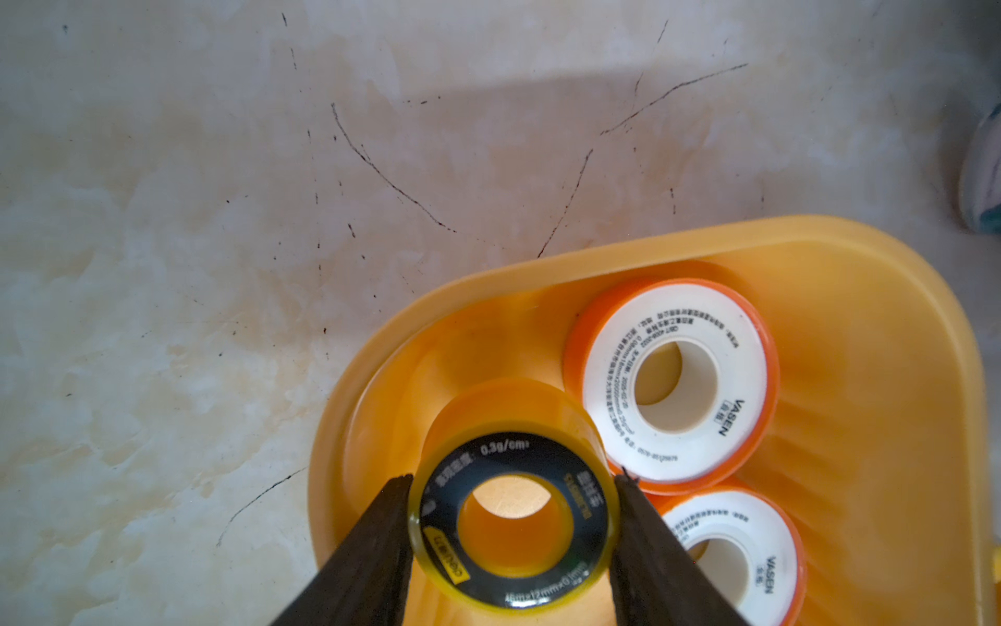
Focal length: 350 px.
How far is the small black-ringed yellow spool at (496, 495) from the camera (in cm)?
8.1
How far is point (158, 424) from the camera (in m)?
0.134
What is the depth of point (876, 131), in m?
0.136
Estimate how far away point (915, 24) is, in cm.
13.4
